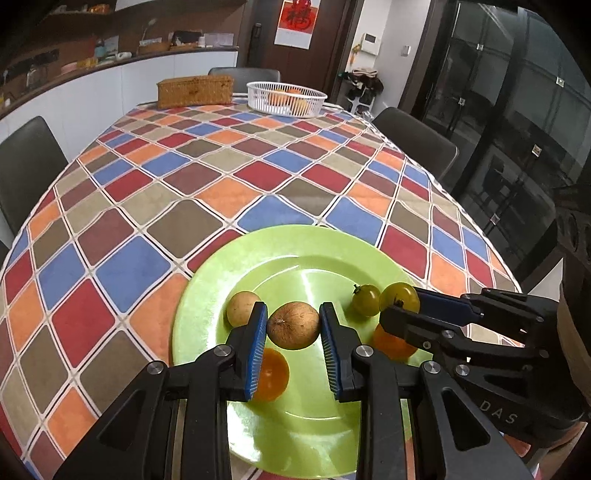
How do the white basket @ (286, 97) and the point at (379, 130) compare, which is closer to the camera?

The white basket @ (286, 97)

How far is the point at (287, 70) from the brown round fruit @ (294, 325)? Answer in centimeters.

232.3cm

Which is closer: the green plate @ (296, 244), the woven box @ (195, 91)?

The green plate

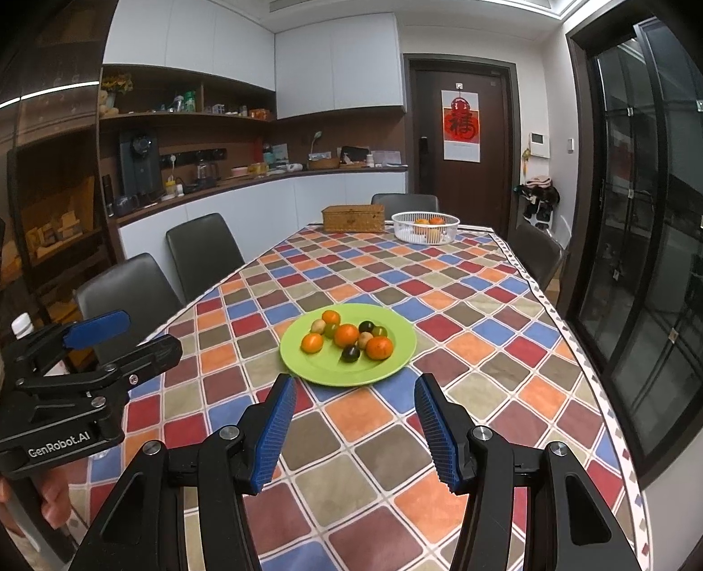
How do the green plate @ (315, 373) and the wicker box @ (354, 218) compare, which is closer to the camera?

The green plate

How far is the wicker box @ (354, 218) from the green plate @ (315, 373)? Answer in centimeters.

83.7cm

Which is closer: the point at (165, 209), the point at (556, 326)?

The point at (556, 326)

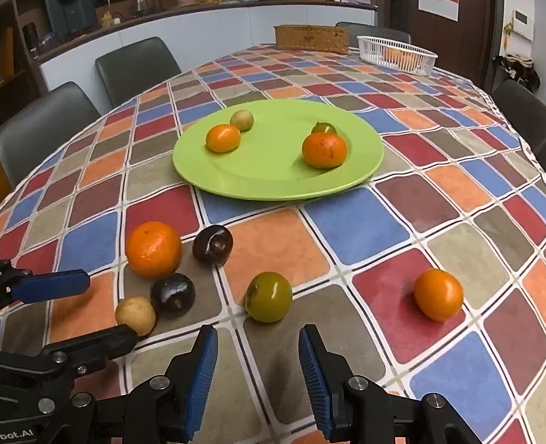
How do the point at (77, 141) and the green tomato-like fruit @ (268, 297) compare, which is closer to the camera?

The green tomato-like fruit @ (268, 297)

How far is the green tomato-like fruit @ (268, 297) from the small orange @ (438, 295)? Answer in centimeters.

10.1cm

Which is closer: the small orange @ (438, 295), the point at (189, 367)?

The point at (189, 367)

